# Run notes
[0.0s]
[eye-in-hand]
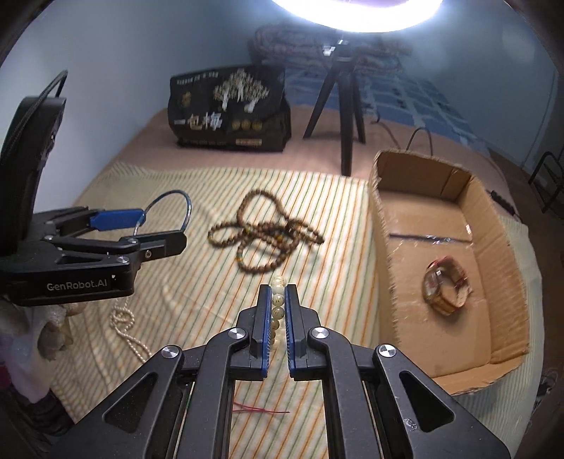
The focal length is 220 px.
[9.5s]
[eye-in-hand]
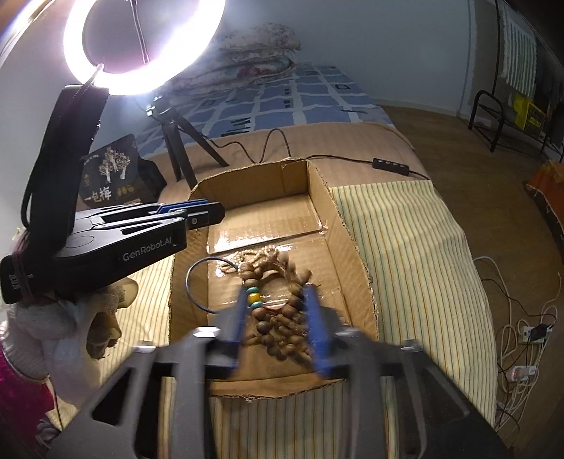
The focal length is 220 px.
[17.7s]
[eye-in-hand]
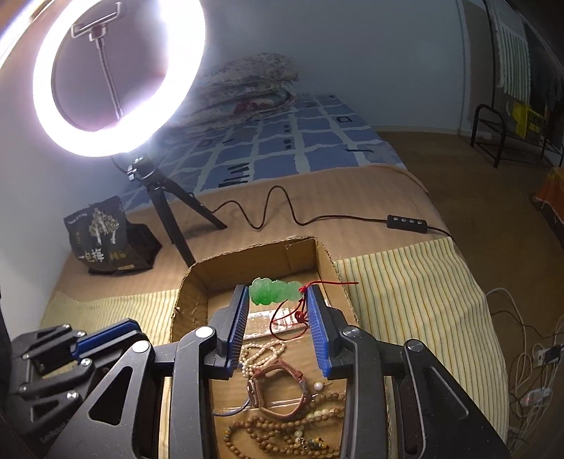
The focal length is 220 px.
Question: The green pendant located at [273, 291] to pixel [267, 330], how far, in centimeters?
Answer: 12.9

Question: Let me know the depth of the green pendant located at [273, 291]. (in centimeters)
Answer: 12.9

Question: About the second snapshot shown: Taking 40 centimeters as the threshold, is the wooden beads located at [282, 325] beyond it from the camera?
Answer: No.

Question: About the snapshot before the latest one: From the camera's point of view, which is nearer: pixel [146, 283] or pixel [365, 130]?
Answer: pixel [146, 283]

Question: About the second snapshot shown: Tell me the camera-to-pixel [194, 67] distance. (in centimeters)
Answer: 76.6

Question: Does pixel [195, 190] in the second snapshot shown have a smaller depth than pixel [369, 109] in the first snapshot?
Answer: Yes.

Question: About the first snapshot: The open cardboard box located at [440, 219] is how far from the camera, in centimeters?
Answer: 23.1

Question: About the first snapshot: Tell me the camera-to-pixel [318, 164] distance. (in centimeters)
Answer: 32.4

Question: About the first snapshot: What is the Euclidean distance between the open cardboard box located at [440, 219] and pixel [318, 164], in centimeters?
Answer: 20.1

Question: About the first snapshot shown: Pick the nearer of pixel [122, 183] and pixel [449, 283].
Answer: pixel [449, 283]

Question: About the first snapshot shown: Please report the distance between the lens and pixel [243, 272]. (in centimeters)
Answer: 22.3

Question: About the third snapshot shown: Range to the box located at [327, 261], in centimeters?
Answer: 22.4

